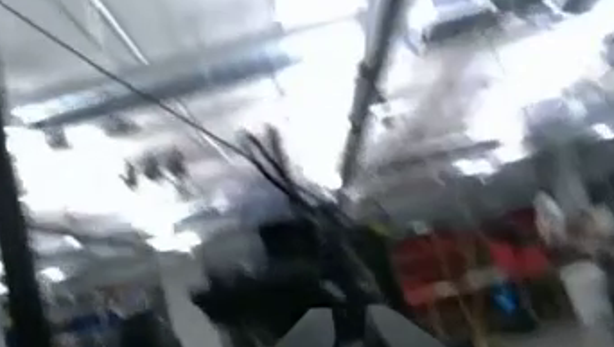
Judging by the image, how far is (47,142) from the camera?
4.47m

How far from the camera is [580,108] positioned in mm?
4675

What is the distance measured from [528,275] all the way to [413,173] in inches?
47.11

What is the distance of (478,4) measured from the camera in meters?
4.17

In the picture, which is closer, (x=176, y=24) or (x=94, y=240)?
(x=176, y=24)

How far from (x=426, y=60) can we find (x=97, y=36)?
2.37 metres

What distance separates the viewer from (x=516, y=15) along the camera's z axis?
170.49 inches

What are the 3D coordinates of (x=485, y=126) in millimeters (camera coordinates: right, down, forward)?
(1427, -363, 4834)

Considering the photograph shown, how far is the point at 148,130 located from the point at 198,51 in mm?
841

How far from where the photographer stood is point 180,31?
3935mm

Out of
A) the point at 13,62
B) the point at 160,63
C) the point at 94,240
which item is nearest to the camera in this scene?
the point at 13,62

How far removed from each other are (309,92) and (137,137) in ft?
4.59

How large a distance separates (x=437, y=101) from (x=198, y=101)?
73.20 inches

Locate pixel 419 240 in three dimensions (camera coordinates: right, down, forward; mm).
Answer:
(887, 535, 4690)

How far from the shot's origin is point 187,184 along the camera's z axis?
479.2 centimetres

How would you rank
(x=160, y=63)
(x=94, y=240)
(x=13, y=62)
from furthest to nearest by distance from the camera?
(x=94, y=240), (x=160, y=63), (x=13, y=62)

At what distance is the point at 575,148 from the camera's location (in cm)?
459.7

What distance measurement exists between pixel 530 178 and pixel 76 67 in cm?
340.9

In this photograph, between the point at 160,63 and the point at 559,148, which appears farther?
the point at 559,148

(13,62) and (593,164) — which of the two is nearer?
(13,62)

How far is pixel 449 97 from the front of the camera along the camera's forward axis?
474.0cm

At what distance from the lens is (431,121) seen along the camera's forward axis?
4.86 m

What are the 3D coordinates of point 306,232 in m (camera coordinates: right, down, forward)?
(-0.001, 0.063, 0.613)
